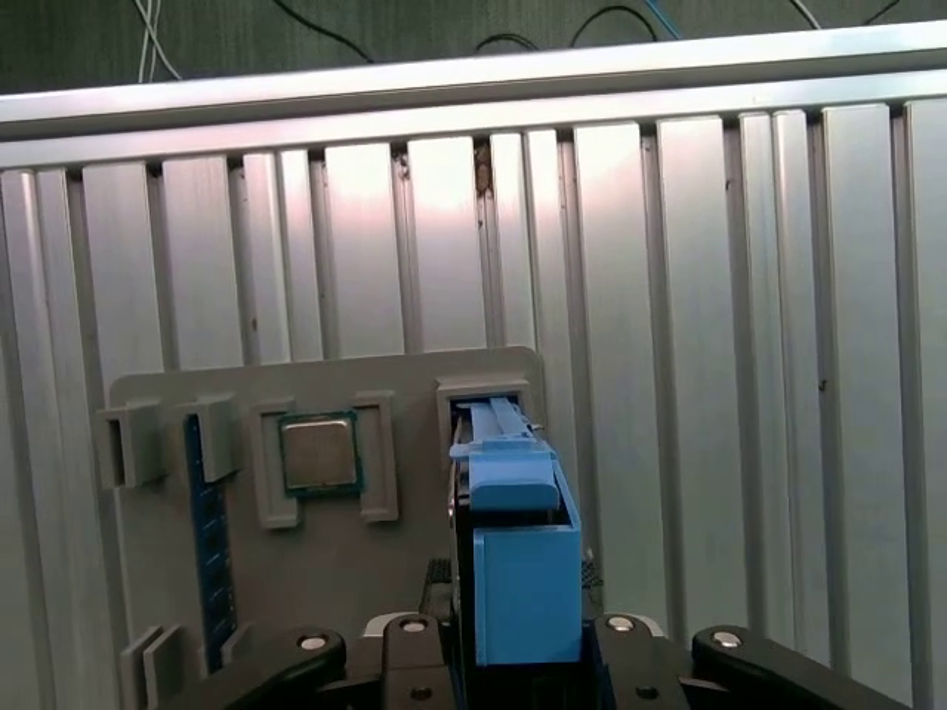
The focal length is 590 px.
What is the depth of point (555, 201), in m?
0.283
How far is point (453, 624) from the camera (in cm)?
12.2
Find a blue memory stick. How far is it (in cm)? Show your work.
Location: (201, 539)
Edge pixels: (199, 419), (222, 645)
Size in the image = sqrt((222 - 199)**2 + (645 - 419)**2) = 227 px
Actual size ~ 10.5 cm
Distance from the camera = focal length * actual size / size in the image = 590 * 10.5 / 227 = 27.3 cm
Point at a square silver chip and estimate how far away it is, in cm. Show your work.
Location: (320, 451)
Edge pixels: (317, 414), (322, 494)
Size in the image = sqrt((322 - 317)**2 + (494 - 414)**2) = 80 px
Actual size ~ 3.7 cm
Distance from the camera = focal length * actual size / size in the image = 590 * 3.7 / 80 = 27.3 cm
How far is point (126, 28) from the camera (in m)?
1.111
